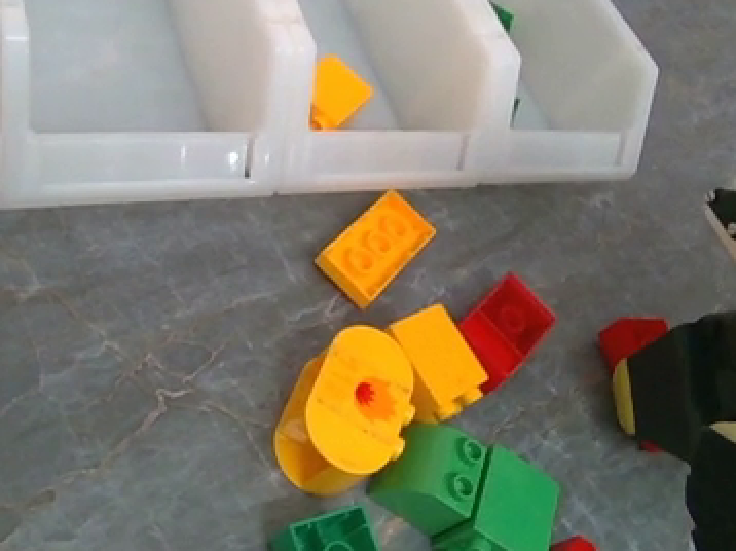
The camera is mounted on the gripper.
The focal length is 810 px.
Question: If the arm must stay on the far side of the orange lego at (x=366, y=255) from the red lego at (x=504, y=327), which side of the orange lego at (x=366, y=255) should it be on, right or left?
Answer: left

Question: For a vector drawn from the red lego at (x=504, y=327) to the orange lego at (x=366, y=255) in image coordinates, does its horizontal component point left or right?
Answer: left

